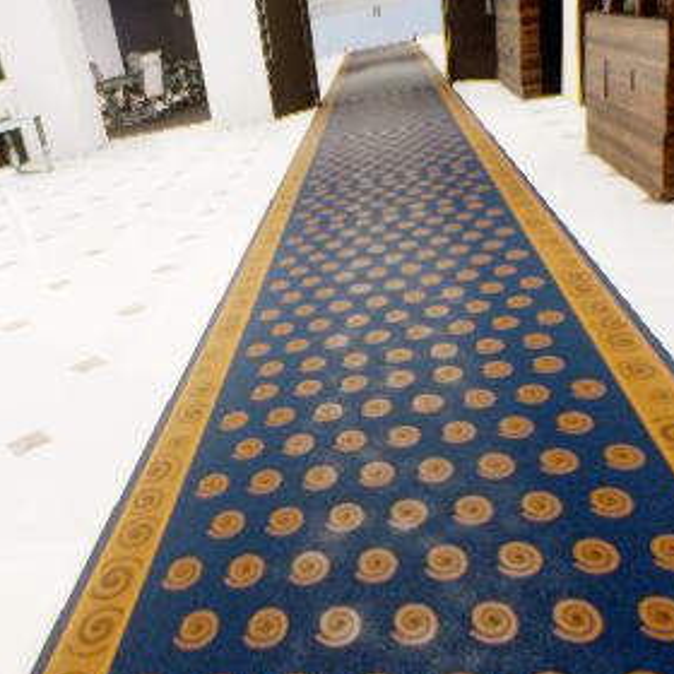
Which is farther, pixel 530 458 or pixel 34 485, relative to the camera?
pixel 34 485

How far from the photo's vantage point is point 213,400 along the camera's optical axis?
3111 millimetres

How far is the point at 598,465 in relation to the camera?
238 centimetres

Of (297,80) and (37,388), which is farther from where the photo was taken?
(297,80)

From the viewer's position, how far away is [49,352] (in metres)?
3.92

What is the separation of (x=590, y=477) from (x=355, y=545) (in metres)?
0.72

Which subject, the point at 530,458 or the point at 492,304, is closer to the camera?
the point at 530,458

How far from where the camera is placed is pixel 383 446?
8.60 feet

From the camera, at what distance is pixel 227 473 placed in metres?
2.58

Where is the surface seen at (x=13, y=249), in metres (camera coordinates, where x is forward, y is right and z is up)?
(6.39, -2.82, 0.75)

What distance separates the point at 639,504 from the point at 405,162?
518 centimetres

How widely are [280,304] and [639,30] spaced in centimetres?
262

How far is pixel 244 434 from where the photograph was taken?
111 inches

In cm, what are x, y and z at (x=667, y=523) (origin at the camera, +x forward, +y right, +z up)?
(210, 84, -49)

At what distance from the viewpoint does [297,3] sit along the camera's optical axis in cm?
1123

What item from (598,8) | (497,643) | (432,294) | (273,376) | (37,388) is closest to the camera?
(497,643)

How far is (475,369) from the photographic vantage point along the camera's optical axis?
3.07 m

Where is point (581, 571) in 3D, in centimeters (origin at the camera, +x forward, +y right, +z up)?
(196, 59, -58)

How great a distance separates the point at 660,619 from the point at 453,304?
2084 millimetres

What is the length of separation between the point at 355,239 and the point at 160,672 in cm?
355

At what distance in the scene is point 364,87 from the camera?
1329 cm

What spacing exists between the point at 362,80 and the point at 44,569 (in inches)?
530

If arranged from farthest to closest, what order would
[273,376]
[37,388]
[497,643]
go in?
1. [37,388]
2. [273,376]
3. [497,643]
